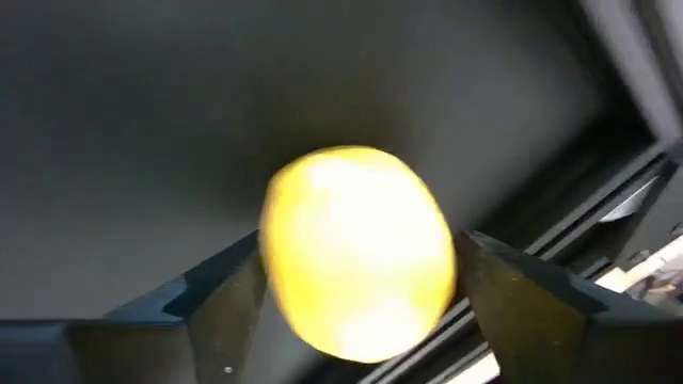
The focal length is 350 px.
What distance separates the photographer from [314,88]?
3.58 inches

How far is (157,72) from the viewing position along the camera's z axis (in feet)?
0.258

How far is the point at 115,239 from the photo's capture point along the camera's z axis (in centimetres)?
10.4

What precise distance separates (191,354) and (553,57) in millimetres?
123

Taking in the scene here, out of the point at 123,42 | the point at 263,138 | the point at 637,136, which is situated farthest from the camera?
the point at 637,136

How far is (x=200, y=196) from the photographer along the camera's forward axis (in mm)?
103

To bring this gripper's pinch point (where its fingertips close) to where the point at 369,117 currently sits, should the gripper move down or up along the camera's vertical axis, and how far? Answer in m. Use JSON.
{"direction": "up", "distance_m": 0.040}

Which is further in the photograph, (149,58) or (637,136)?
(637,136)

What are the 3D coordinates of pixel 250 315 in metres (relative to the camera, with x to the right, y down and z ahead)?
(-0.023, 0.031, 0.088)

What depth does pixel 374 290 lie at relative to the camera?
0.086 metres

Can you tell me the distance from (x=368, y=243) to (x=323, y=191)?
0.056 ft

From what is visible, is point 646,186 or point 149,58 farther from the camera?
point 646,186

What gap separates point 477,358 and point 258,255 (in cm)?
17.9

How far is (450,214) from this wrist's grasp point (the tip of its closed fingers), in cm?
4.6

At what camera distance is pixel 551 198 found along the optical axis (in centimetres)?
13.9

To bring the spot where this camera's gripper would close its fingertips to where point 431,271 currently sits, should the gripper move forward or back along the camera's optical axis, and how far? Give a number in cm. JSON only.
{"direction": "back", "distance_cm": 1.9}

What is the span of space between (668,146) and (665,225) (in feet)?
0.159

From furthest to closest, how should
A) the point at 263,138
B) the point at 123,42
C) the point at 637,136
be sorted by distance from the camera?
the point at 637,136, the point at 263,138, the point at 123,42

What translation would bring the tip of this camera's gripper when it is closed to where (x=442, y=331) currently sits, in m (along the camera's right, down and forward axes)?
(0.040, 0.050, 0.061)

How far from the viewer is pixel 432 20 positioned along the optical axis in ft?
0.289

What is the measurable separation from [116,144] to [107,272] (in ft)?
0.162

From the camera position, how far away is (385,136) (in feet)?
0.349

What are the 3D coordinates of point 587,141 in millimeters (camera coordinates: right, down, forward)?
(94, -20, 130)

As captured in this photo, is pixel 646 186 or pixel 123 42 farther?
pixel 646 186

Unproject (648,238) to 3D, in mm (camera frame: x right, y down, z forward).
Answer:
(138, 20, 153)

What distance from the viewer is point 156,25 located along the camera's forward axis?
73 millimetres

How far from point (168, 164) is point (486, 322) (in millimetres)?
96
